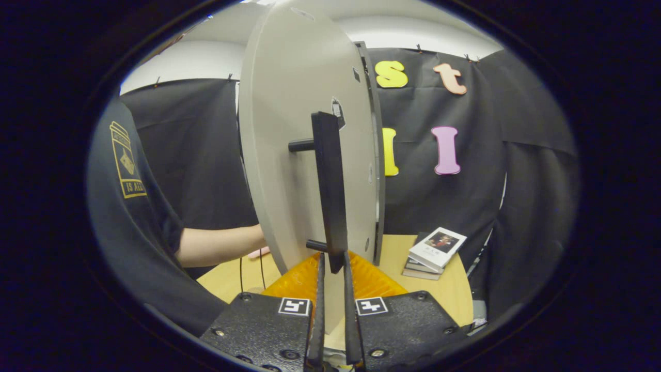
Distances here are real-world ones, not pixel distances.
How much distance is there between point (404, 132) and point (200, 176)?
1145 millimetres

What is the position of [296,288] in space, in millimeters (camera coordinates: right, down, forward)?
(-22, 70, 86)

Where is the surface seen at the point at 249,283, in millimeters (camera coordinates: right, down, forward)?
(-335, 435, 514)

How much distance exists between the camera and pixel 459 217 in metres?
0.788

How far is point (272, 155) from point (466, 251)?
1.296 metres

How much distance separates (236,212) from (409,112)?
1177 millimetres

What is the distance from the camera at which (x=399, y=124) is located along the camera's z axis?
2.722ft

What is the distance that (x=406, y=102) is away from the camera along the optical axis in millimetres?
771

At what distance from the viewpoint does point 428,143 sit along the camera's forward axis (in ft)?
2.579

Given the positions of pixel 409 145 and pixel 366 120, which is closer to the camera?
pixel 366 120

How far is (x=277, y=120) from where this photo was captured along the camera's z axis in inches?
4.18

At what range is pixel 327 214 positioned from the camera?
0.372 feet

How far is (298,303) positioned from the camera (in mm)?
64

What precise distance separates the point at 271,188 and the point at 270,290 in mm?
77

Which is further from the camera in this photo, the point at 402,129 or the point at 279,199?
the point at 402,129

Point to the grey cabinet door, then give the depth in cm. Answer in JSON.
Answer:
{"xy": [299, 155], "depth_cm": 13.4}

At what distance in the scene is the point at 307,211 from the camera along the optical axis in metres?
0.146

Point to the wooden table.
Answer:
(454, 290)
